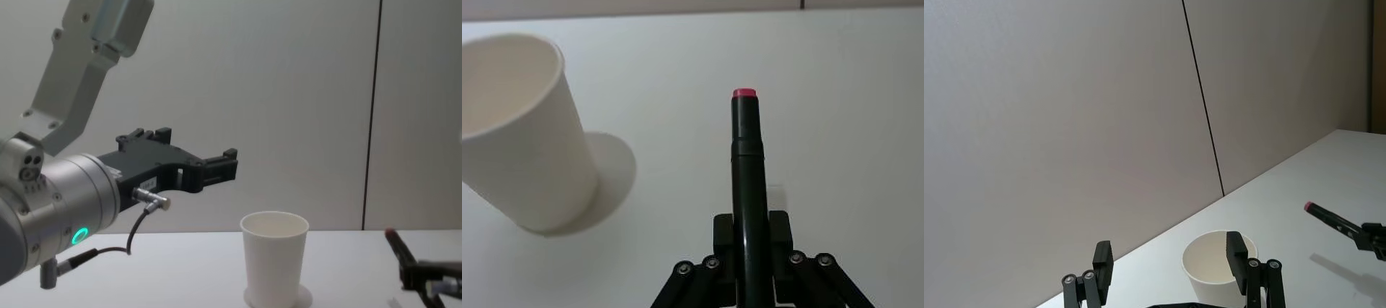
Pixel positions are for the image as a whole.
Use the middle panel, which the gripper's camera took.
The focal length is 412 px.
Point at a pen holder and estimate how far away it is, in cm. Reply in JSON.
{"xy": [510, 136], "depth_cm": 19.2}
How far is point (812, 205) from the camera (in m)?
0.280
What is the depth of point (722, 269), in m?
0.139
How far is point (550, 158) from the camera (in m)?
0.224
